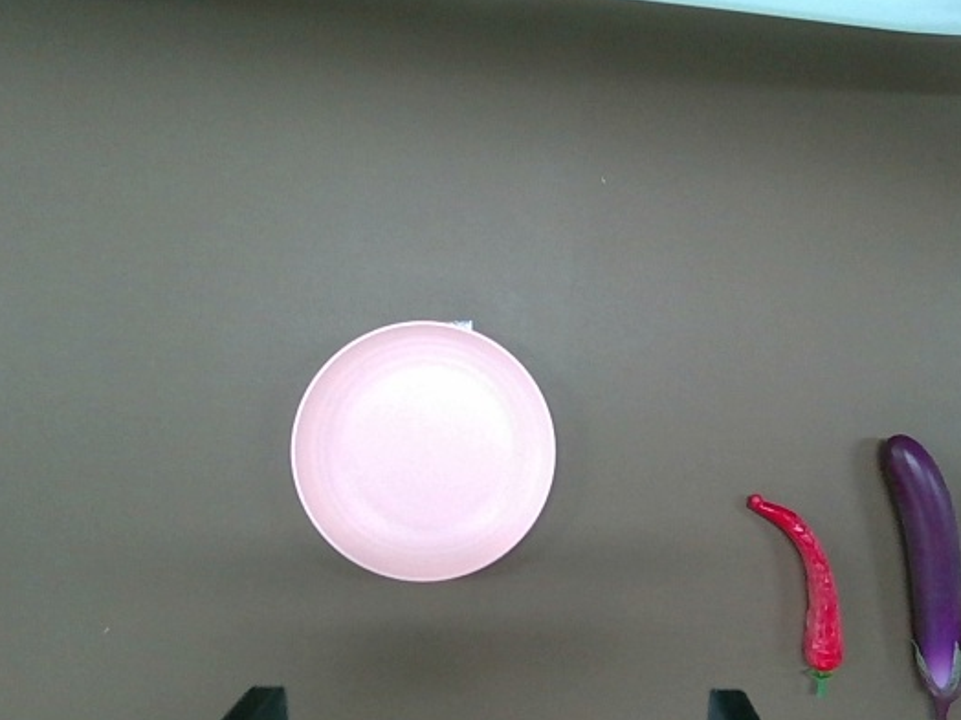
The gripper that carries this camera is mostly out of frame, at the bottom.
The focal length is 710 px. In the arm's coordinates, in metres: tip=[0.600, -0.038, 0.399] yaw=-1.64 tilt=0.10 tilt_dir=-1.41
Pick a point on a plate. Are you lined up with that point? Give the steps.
Plate: at (422, 438)
Going straight down, the gripper lands at: (481, 484)
Offset right in the picture ~ -0.045 m
Offset up in the picture ~ 0.038 m
Picture right, in the arm's axes = (cos(yaw), sin(yaw)) = (cos(-1.64), sin(-1.64)) = (-0.069, -0.998)
Picture up, in the arm's axes = (-sin(yaw), cos(yaw)) = (0.998, -0.069)
Move = offset right * picture right + offset up * picture up = -0.045 * (-0.069, -0.998) + 0.038 * (0.998, -0.069) = (0.041, 0.042) m
New position = tip + move = (0.600, -0.038) + (0.041, 0.042) = (0.641, 0.004) m
Length of the move = sqrt(0.041**2 + 0.042**2) = 0.059 m
Lined up (within 0.02 m)? 0.059 >= 0.02, so no
